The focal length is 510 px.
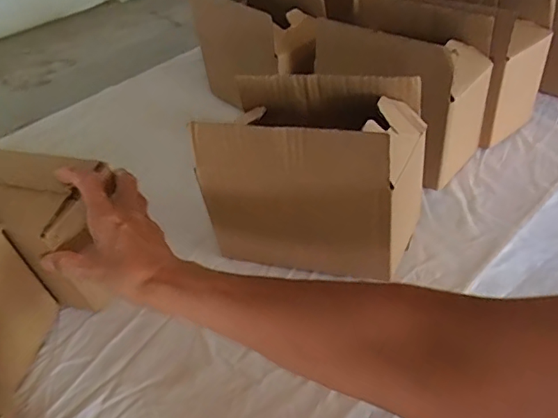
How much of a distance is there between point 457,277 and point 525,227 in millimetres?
104

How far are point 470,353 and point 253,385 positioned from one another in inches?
8.59

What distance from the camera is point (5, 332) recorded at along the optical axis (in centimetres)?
42.7

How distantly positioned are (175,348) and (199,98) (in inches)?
20.57

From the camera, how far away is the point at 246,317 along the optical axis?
342 mm

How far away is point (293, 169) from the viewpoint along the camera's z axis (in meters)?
0.42

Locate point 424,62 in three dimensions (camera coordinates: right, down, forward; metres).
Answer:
(0.144, -0.145, 0.503)

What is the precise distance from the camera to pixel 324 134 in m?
0.39

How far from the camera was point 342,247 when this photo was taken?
0.46m

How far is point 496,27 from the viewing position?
21.17 inches

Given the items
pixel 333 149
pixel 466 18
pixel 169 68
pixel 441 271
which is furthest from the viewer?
pixel 169 68

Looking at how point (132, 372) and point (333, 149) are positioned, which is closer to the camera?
point (333, 149)

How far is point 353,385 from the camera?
302 millimetres

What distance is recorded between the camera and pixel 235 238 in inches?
19.65

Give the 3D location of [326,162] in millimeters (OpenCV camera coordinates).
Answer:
(37, -37, 405)

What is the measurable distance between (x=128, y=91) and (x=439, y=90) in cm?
54.9

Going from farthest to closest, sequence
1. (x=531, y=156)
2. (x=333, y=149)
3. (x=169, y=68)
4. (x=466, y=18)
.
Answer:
(x=169, y=68), (x=531, y=156), (x=466, y=18), (x=333, y=149)

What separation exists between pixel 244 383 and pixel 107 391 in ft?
0.39

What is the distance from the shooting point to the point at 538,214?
21.23 inches

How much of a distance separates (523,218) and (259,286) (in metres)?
0.33

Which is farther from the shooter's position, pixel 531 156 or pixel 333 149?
pixel 531 156

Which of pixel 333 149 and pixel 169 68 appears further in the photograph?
pixel 169 68

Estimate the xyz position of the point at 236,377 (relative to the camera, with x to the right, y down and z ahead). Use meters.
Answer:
(-0.036, 0.143, 0.431)
